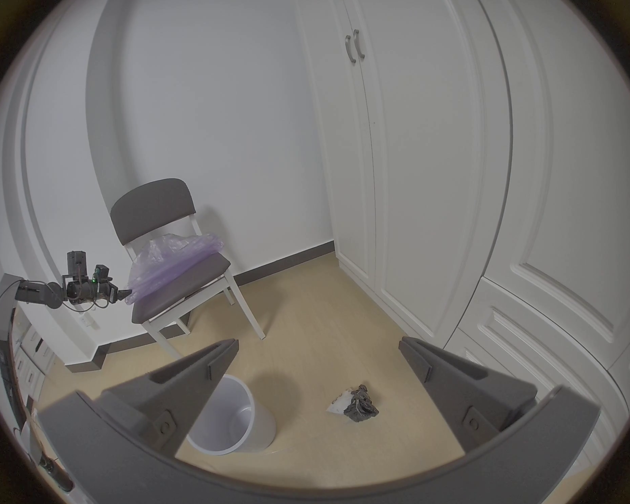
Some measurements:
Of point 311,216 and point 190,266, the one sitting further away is point 311,216.
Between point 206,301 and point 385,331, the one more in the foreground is point 385,331.
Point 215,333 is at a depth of 32 inches.
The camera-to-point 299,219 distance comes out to 46 inches.
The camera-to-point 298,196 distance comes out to 43 inches.
